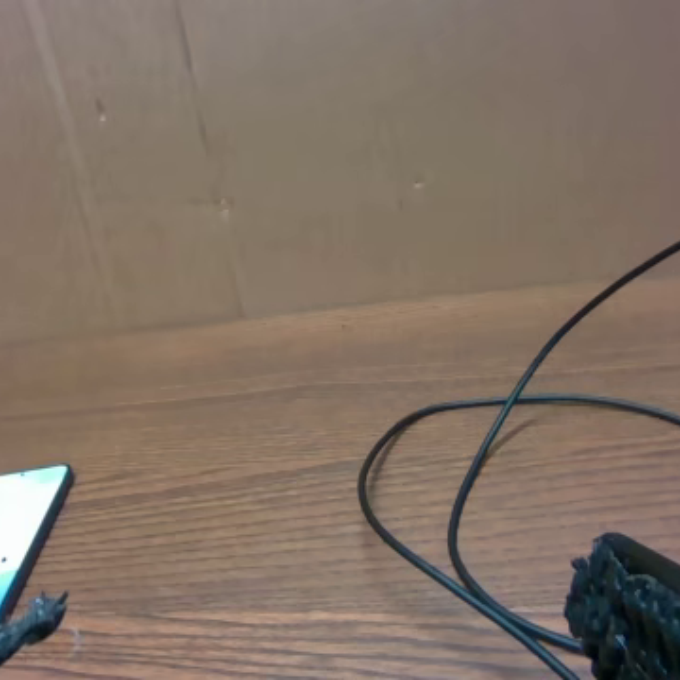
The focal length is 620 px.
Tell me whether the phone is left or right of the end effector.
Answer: To bring the tool in line with the phone, nudge it left.
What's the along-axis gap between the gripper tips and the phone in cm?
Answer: For the fingertips to be even with the phone, the arm must advance 25.4 cm.
